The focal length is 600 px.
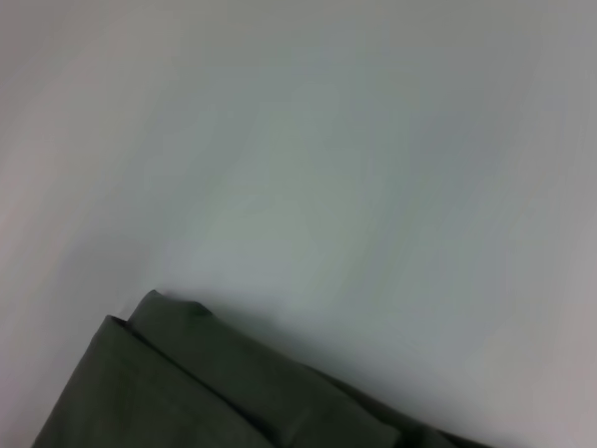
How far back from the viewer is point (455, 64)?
13.89 inches

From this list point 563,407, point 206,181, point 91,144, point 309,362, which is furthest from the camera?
point 91,144

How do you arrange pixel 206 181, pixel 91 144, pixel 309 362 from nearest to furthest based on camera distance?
pixel 309 362 < pixel 206 181 < pixel 91 144

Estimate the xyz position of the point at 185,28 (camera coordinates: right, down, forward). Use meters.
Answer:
(-0.092, -0.160, 0.502)

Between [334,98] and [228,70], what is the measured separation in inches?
3.99

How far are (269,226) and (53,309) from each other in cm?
17.2

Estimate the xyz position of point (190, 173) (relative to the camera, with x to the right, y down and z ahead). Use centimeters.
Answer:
(-7.3, -3.4, 41.3)

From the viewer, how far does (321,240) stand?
341 millimetres

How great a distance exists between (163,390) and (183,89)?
233mm

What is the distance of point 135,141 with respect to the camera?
0.464 m

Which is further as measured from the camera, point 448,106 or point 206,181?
point 206,181

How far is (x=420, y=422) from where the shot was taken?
0.886ft

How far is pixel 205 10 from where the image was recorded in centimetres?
50.0

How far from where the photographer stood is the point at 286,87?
410 millimetres

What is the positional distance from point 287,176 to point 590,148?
0.547 ft

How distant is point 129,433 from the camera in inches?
13.02

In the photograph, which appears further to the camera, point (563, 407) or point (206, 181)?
point (206, 181)

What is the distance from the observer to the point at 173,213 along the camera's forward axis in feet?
1.318

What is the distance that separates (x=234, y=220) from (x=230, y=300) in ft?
0.172

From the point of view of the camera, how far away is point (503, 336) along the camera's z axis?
271mm

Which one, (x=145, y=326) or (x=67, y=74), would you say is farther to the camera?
(x=67, y=74)

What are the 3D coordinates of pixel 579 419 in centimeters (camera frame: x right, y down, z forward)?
(11.1, 7.7, 24.1)
